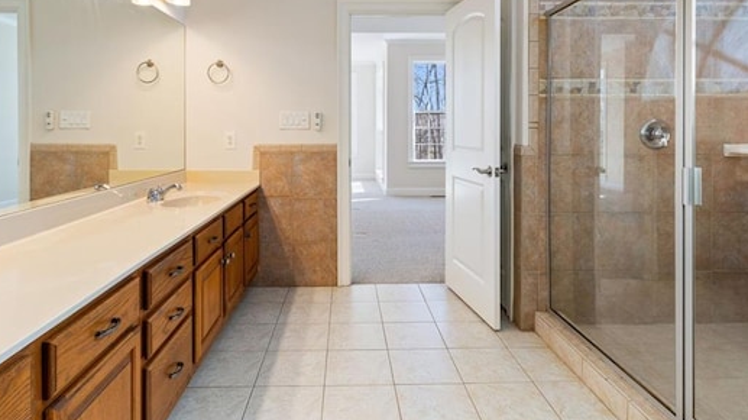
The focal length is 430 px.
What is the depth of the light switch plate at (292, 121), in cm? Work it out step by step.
Edge pixels: (278, 120), (309, 120)
Physical size ≈ 21.7 cm
Apparent size = 309 - 278 = 31 px
Distance from the camera = focal length · physical size / apparent size = 430 · 21.7 / 31 = 301.0 cm
